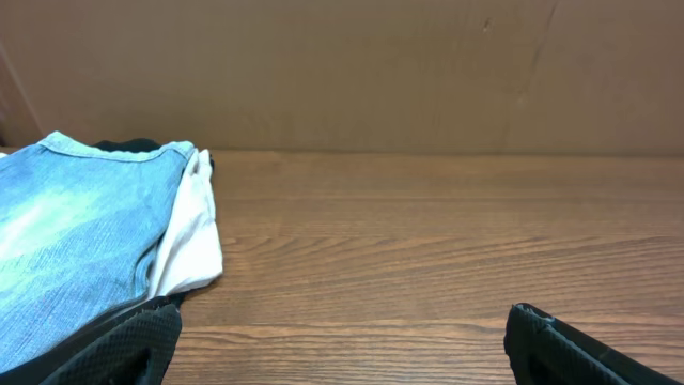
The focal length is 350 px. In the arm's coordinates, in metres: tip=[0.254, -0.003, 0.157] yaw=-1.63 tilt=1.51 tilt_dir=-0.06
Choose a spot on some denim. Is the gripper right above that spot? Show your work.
Denim: at (87, 197)
Where the gripper would land: below the image
Error right in the image ≈ -0.284 m
Error up in the image ≈ 0.271 m
Image right, in the arm's axes = (cos(yaw), sin(yaw)) = (cos(-1.63), sin(-1.63)) = (-0.059, -0.998)
Image up, in the arm's axes = (-sin(yaw), cos(yaw)) = (0.998, -0.059)
Move = error right × image right + error up × image up = -0.284 × (-0.059, -0.998) + 0.271 × (0.998, -0.059) = (0.287, 0.267) m
Goal = tip + move = (0.254, -0.003) + (0.287, 0.267) = (0.541, 0.264) m
Distance to move = √(0.287² + 0.267²) = 0.392 m
Lined up (within 0.02 m)? 0.392 ≥ 0.02, so no
